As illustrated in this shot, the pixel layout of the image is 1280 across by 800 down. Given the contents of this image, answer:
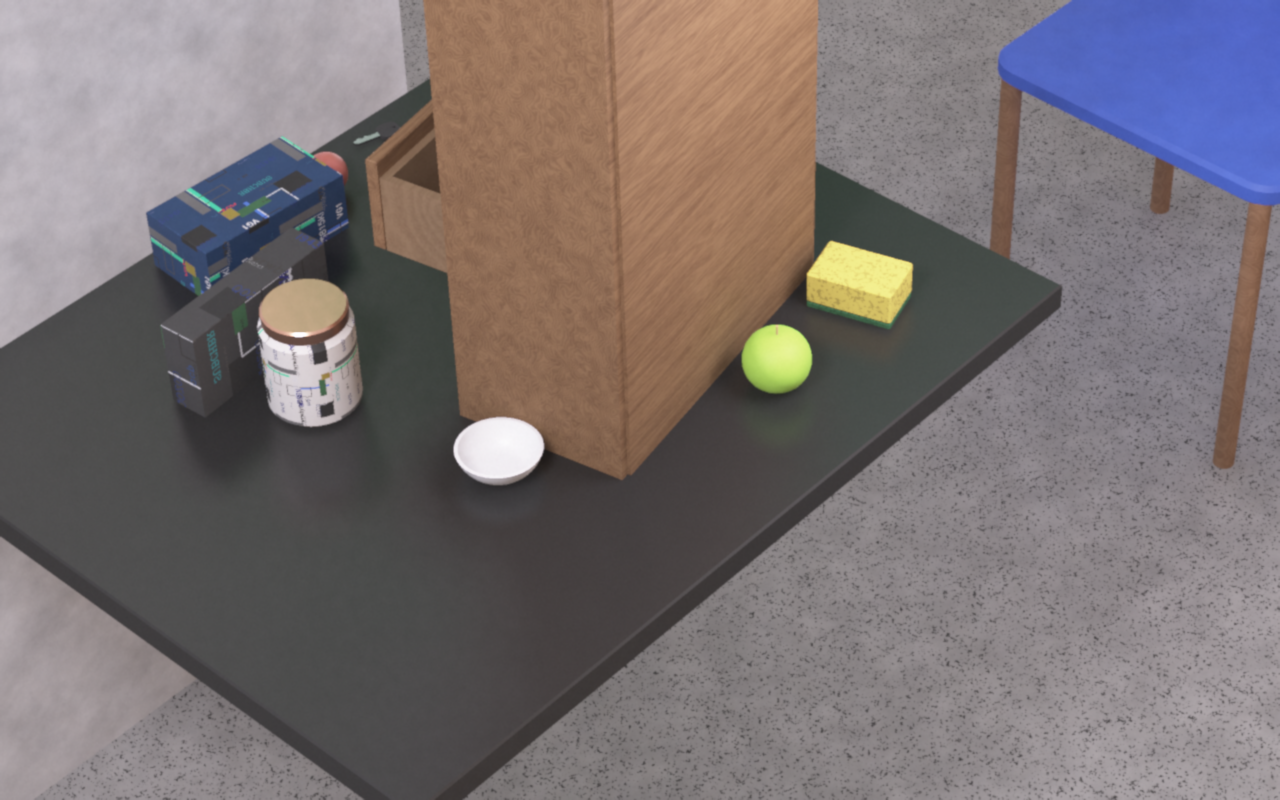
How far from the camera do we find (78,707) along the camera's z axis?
11.272ft

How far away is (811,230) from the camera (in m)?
2.77

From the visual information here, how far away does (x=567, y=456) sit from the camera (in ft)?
8.58

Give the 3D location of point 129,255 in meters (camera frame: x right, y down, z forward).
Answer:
(-0.549, -0.155, 3.159)

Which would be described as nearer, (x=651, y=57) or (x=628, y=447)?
(x=651, y=57)

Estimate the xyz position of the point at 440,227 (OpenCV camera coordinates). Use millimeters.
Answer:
(-174, -151, 2568)

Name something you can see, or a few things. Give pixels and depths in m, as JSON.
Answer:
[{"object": "box", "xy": [229, 323], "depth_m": 2.642}, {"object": "key", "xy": [380, 133], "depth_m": 2.982}]

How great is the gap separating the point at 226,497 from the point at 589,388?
13.31 inches

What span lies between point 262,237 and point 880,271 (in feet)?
1.92

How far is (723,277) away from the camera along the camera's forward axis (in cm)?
262.8

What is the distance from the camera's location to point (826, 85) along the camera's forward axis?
4476 millimetres

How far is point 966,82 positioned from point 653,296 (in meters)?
2.06

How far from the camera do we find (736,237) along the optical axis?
262.3 cm

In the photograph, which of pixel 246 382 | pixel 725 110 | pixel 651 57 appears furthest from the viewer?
pixel 246 382

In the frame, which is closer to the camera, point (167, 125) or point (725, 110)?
point (725, 110)

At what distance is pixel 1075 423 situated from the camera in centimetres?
389.1

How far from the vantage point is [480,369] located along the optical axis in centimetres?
260.9

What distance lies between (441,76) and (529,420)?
35.6 centimetres
